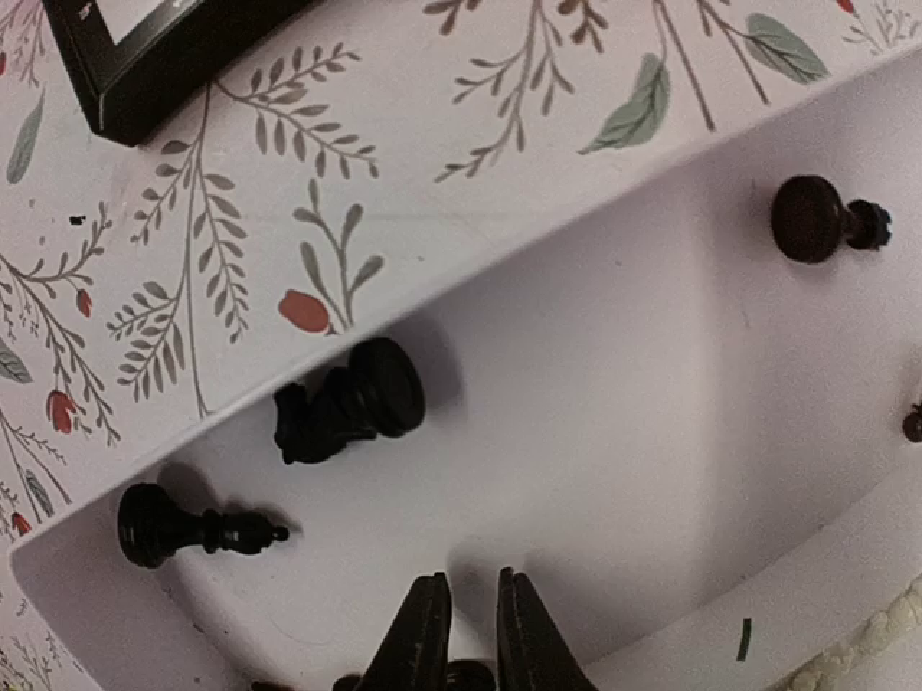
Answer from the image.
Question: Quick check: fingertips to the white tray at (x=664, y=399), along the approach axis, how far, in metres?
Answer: 0.017 metres

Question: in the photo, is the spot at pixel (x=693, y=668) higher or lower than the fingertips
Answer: lower

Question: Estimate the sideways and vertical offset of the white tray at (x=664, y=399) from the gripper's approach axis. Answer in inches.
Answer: 1.5 inches right and 1.5 inches up

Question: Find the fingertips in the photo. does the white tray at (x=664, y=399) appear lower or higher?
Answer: higher

